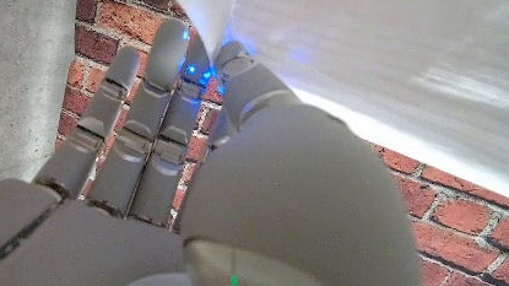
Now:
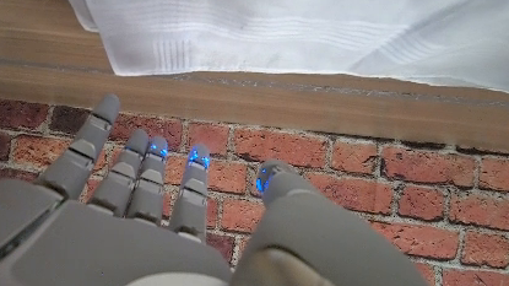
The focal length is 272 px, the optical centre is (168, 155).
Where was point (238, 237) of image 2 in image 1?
hidden
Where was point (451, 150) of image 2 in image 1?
out of view
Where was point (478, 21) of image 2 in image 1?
out of view
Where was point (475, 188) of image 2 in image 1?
out of view
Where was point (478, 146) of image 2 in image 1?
out of view
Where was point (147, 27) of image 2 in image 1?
out of view
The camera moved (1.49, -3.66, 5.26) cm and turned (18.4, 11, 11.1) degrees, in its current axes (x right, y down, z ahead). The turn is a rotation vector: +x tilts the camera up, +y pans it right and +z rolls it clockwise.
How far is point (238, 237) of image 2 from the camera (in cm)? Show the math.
Match in image 1: hidden, so can't triangulate
Depth ≈ 55.7 cm
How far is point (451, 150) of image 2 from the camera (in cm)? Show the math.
Match in image 1: out of view, so can't triangulate
Depth ≈ 54.1 cm
